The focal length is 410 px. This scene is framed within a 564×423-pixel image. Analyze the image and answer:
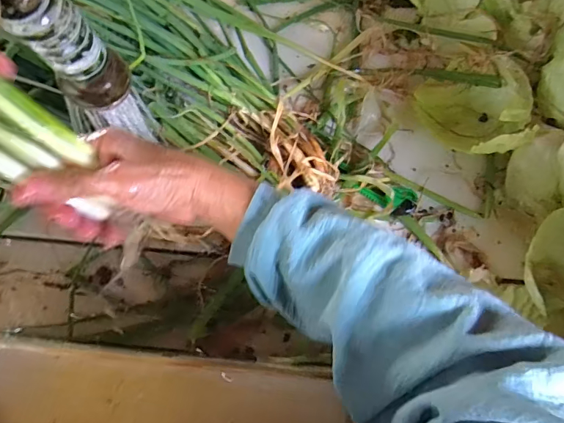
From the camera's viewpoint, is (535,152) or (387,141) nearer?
(535,152)

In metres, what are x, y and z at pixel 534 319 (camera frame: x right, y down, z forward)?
(0.262, 0.112, 0.417)

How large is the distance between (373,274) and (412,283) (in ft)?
0.078

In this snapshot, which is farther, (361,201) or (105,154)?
(361,201)

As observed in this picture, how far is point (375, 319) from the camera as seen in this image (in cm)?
24.8

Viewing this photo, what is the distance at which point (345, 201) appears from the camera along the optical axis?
0.475m

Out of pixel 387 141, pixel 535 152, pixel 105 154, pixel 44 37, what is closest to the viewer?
pixel 44 37

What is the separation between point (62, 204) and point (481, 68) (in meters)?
0.432

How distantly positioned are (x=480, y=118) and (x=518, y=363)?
0.371m

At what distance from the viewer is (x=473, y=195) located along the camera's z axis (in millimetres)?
471

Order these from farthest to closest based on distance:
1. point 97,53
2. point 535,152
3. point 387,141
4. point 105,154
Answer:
point 387,141 > point 535,152 > point 105,154 > point 97,53

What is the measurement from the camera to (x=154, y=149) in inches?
11.00

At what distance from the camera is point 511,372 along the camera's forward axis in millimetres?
202

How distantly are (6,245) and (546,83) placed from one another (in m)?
0.629

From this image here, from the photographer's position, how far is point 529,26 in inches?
18.92

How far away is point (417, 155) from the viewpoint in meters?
0.493

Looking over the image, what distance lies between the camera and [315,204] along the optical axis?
0.288m

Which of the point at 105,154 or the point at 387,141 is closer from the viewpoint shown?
the point at 105,154

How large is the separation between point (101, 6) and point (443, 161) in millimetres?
461

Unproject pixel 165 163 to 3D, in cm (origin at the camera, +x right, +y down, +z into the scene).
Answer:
(-7.6, -3.2, 27.7)

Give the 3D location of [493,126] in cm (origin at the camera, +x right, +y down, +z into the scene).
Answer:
(25.9, -10.4, 48.6)

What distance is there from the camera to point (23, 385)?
0.295 m

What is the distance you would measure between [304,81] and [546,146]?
0.934 feet
